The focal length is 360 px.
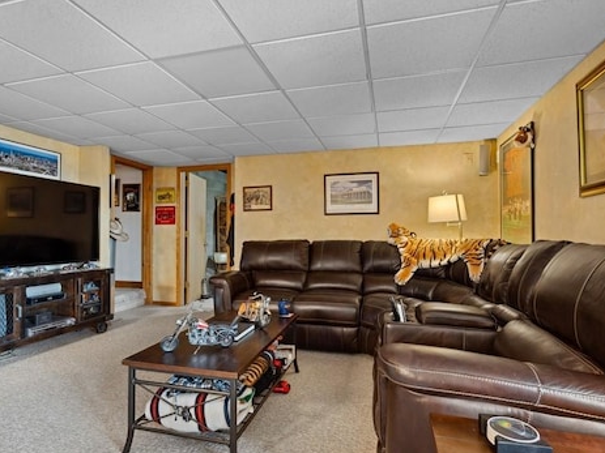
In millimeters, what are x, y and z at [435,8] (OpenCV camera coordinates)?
(646, -1059, 1827)

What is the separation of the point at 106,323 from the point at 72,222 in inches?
47.3

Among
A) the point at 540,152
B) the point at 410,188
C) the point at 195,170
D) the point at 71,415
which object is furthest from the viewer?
the point at 195,170

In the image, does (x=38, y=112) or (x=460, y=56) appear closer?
(x=460, y=56)

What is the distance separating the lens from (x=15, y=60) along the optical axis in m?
2.24

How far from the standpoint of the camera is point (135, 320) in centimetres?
444

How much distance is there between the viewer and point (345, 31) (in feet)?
6.58

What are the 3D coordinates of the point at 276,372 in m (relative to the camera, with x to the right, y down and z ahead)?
(-0.18, 0.98, 2.31)

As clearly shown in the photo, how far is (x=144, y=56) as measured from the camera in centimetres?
222

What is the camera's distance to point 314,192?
469 centimetres

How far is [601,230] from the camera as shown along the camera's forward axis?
2.16m

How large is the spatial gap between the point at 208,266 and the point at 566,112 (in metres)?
5.64

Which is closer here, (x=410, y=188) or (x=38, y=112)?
(x=38, y=112)

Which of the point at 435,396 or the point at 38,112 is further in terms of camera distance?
the point at 38,112

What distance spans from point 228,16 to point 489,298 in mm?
2475

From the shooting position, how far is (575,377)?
40.5 inches

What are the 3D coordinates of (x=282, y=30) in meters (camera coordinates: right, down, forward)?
(-0.11, -1.05, 1.98)

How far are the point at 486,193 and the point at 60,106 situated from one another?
4.42 metres

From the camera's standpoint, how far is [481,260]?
3.23 metres

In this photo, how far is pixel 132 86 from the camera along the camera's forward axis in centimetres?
264

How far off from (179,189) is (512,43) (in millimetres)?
4658

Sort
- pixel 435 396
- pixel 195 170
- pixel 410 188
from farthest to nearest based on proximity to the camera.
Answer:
pixel 195 170 → pixel 410 188 → pixel 435 396

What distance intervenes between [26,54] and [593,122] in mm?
3411
